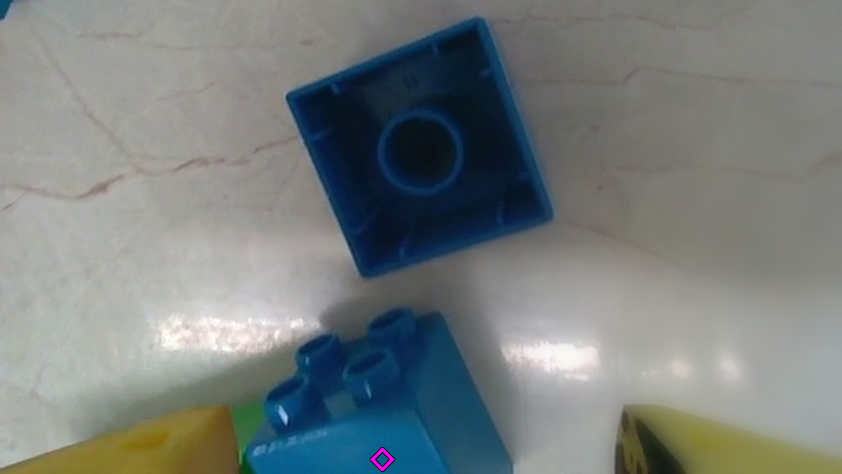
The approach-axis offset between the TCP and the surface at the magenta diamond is 0.2 inches.
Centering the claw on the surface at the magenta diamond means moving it 0.3 inches left and 0.4 inches down.
